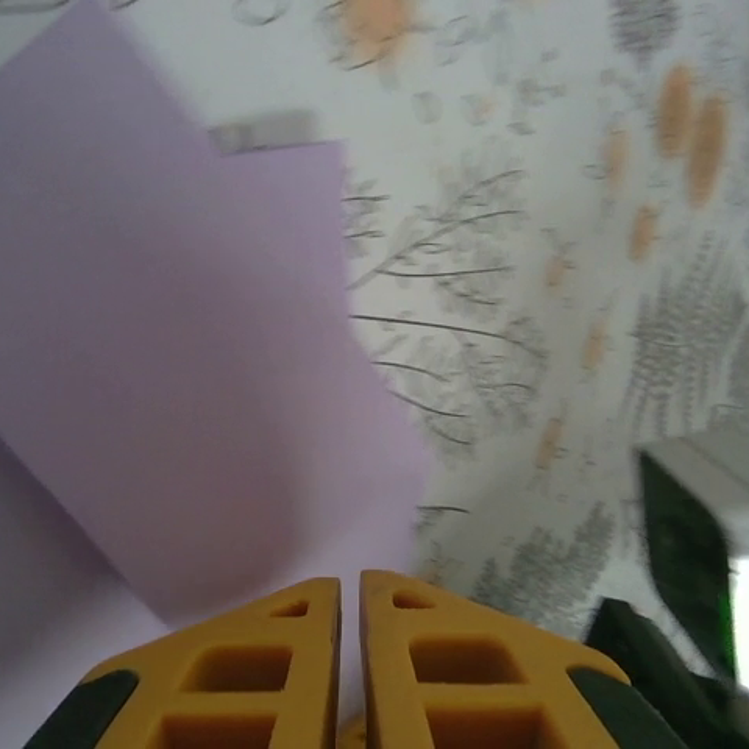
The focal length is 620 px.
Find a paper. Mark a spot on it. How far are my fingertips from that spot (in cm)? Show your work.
Where the fingertips would meet: pixel (350, 603), depth ~ 9.3 cm
Paper: pixel (124, 289), depth ~ 8.3 cm
Forward = object depth - fingertip depth = 8.3 - 9.3 = -1.0 cm
Right of the fingertips ~ -3.1 cm
Down from the fingertips ~ -4.6 cm
Straight-line distance = sqrt(forward**2 + right**2 + down**2) = sqrt((-1.0)**2 + (-3.1)**2 + (-4.6)**2) = 5.6 cm
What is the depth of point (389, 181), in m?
0.11
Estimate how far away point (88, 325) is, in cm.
8.1
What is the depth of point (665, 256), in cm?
22.2
